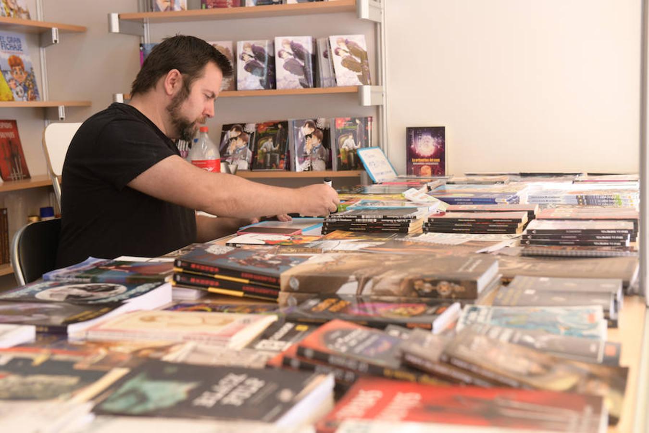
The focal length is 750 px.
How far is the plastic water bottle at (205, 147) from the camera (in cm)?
345.3
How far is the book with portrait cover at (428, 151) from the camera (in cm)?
327.3
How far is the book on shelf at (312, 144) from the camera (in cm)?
338.9
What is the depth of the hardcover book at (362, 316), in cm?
117.6
